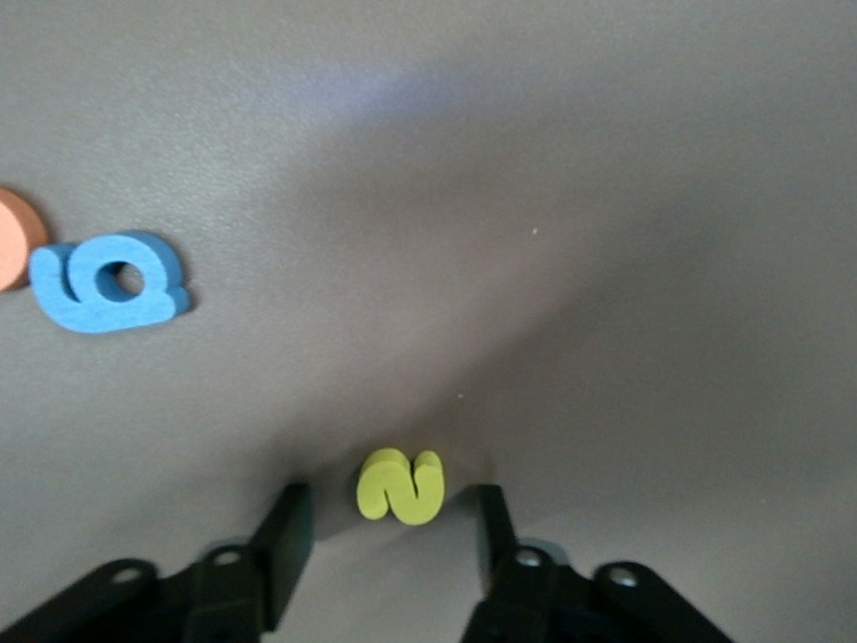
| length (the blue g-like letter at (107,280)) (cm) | 3.6 |
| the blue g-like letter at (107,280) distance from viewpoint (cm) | 13.2 |
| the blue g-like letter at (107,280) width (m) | 0.024 |
